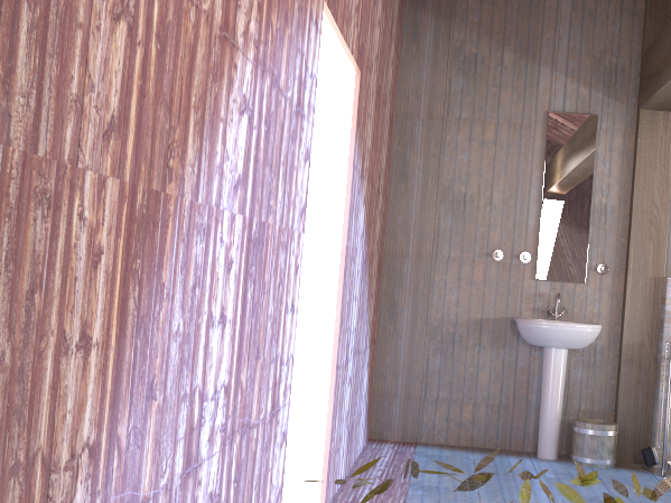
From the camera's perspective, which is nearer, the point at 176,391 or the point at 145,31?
the point at 145,31

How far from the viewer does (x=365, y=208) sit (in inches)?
221

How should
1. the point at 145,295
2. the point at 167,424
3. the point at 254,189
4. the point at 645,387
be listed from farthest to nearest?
the point at 645,387 > the point at 254,189 > the point at 167,424 > the point at 145,295

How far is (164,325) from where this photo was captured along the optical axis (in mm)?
2021

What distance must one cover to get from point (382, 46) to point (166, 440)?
4.09m

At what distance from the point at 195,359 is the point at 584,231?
505 centimetres

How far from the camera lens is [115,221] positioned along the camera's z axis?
170cm

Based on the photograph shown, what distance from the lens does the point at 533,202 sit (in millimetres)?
6949

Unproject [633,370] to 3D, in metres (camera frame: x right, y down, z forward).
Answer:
(2.06, 0.82, 6.75)

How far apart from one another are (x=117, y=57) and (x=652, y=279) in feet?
18.8

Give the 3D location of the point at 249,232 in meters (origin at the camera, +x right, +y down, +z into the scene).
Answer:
(-0.23, -0.05, 2.71)

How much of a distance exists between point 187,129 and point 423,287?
5068 mm

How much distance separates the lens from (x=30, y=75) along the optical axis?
4.40 feet

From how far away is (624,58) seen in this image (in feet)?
22.7

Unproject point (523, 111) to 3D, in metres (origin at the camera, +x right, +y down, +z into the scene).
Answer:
(1.34, -1.00, 6.98)

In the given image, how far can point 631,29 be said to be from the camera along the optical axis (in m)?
6.91

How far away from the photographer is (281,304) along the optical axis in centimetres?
328

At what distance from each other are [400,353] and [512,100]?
1.97 m

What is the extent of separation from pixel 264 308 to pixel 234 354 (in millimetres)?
366

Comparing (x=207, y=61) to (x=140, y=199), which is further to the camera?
(x=207, y=61)

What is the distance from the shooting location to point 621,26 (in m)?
6.91

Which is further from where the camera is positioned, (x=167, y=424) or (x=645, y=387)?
(x=645, y=387)

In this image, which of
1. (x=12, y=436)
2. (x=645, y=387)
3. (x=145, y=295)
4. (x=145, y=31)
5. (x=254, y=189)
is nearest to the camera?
(x=12, y=436)
